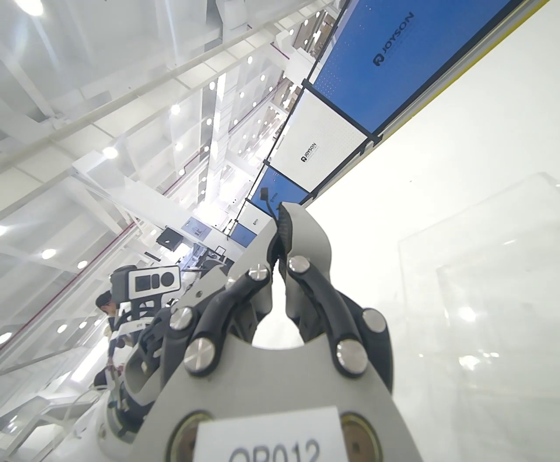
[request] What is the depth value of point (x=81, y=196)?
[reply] around 4.83 meters
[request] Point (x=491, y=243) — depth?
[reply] around 0.16 meters
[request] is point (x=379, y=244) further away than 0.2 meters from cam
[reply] yes
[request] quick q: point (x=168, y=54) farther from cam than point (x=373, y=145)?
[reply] yes
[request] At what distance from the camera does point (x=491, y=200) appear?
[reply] around 0.18 meters
